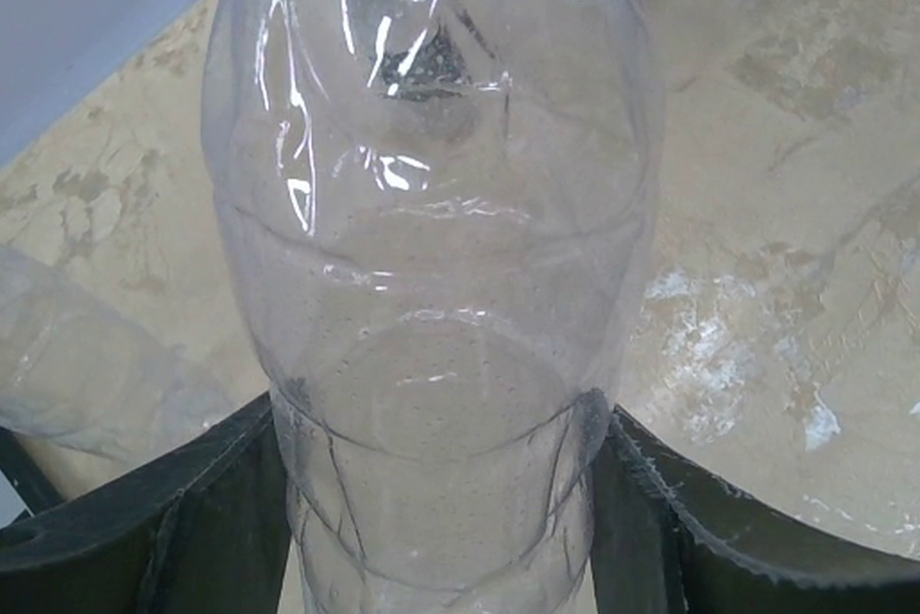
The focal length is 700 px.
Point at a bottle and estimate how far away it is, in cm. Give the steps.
Position in the image: (0, 339)
Opposite edges: (21, 432), (76, 286)
Size in the image = √((76 - 21)² + (432 - 286)²) = 156 px
Physical size ≈ 6.2 cm
Depth = focal length · physical size / size in the image = 700 · 6.2 / 156 = 27.8 cm
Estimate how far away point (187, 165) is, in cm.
49.3
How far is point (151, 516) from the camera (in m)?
0.079
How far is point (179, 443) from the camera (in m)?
0.362
